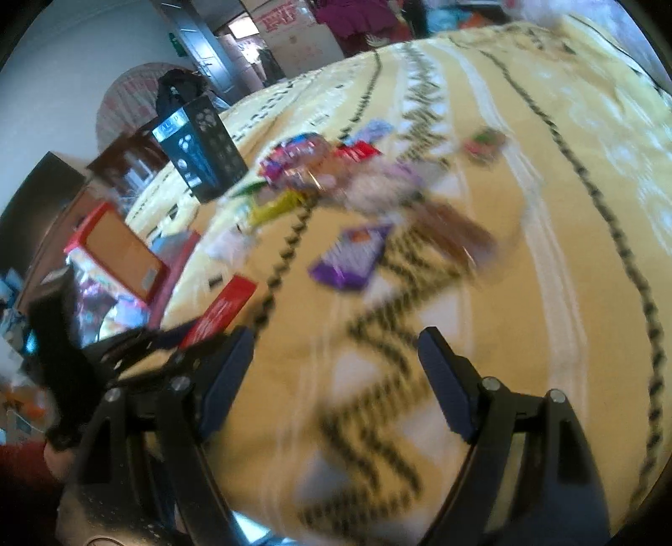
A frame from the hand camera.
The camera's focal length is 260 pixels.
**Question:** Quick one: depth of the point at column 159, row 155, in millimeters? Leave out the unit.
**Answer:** 1618

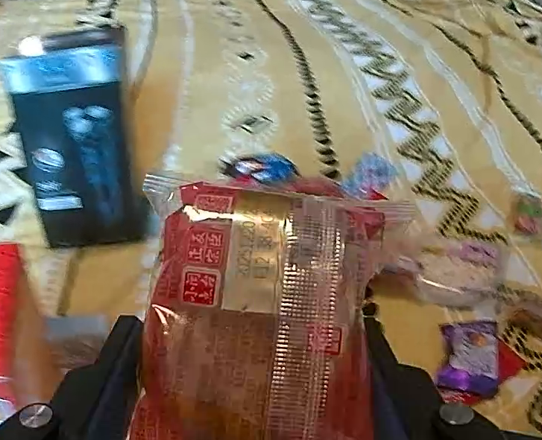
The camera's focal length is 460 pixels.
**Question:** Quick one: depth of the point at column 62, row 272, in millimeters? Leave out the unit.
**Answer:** 369

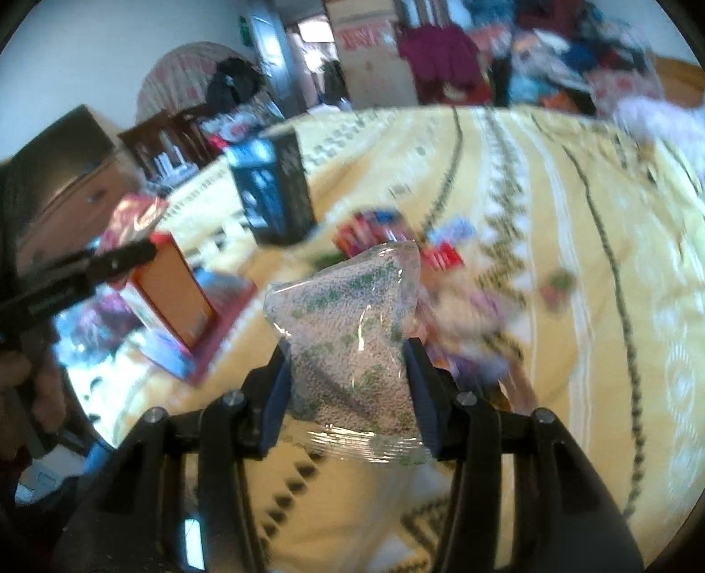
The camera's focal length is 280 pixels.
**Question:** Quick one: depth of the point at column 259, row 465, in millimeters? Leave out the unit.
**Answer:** 213

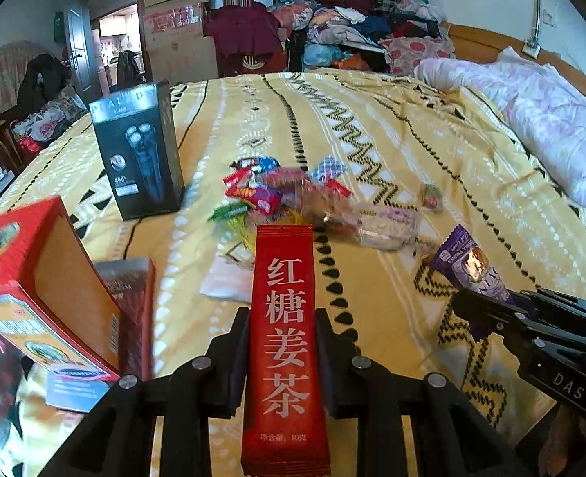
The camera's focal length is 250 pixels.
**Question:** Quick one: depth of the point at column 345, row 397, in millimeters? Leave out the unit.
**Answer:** 63

